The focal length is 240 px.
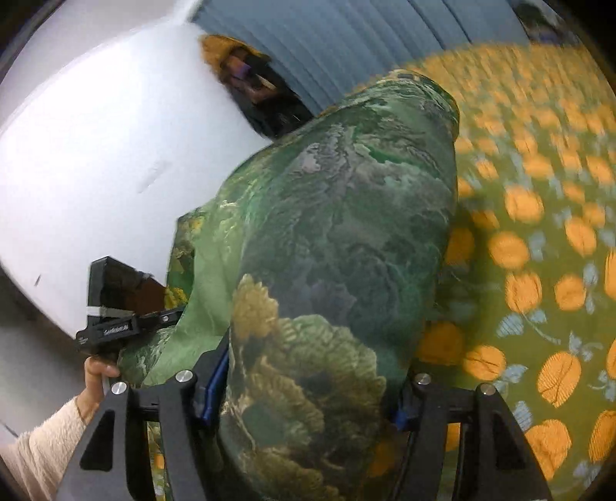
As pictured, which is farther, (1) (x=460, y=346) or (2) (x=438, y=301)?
(2) (x=438, y=301)

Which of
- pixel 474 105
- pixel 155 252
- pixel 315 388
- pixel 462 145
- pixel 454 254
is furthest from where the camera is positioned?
pixel 155 252

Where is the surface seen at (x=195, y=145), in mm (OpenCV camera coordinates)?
(-872, -971, 1578)

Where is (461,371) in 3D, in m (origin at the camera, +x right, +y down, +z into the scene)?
(0.101, 0.067, 0.117)

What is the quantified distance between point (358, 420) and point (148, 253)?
5.673ft

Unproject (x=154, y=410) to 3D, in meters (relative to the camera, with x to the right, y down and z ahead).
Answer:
(-0.055, 0.053, 0.062)

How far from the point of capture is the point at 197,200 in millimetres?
1634

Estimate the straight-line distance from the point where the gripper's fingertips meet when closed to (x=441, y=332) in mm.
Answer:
98

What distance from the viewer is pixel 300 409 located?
63 millimetres

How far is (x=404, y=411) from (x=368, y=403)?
1.5cm

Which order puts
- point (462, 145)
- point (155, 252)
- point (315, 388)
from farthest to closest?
point (155, 252) > point (462, 145) > point (315, 388)

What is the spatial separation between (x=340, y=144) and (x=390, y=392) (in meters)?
0.093

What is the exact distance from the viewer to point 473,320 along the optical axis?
13.3cm

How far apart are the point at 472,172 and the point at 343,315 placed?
0.920 ft

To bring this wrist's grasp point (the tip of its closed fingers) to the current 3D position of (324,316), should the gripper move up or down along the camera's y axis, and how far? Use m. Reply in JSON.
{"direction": "up", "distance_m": 0.022}

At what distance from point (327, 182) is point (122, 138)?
6.376 ft

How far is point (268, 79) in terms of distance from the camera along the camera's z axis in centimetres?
149.7

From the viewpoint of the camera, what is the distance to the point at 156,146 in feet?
4.461

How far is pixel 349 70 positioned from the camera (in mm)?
1500

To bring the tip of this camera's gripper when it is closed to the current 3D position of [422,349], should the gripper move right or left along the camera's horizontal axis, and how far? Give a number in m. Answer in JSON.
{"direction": "right", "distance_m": 0.082}

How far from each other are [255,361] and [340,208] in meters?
0.056

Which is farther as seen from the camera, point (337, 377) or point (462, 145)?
point (462, 145)

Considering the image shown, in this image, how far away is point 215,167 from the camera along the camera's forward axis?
1721 mm

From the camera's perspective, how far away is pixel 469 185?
214 mm

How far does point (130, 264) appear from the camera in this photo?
1.305m

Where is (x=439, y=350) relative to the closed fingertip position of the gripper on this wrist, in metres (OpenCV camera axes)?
(0.091, 0.020, 0.007)

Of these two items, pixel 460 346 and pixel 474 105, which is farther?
pixel 474 105
